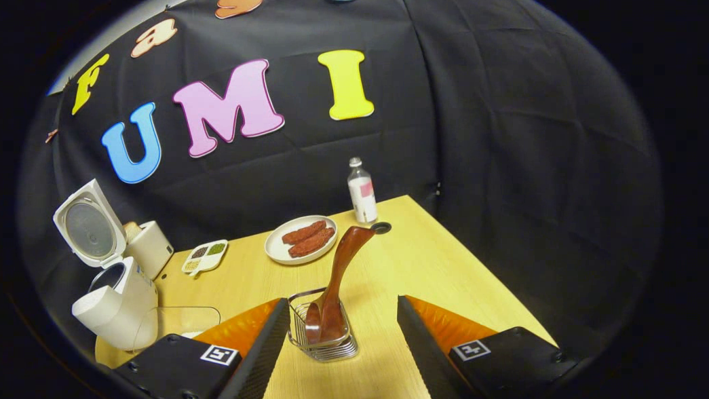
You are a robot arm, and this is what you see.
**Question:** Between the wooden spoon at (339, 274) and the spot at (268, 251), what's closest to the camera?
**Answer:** The wooden spoon at (339, 274) is closer.

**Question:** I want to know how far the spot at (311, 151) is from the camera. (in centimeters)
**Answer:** Somewhere near 69.5 cm.

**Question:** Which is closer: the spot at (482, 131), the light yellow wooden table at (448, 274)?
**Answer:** The light yellow wooden table at (448, 274) is closest.

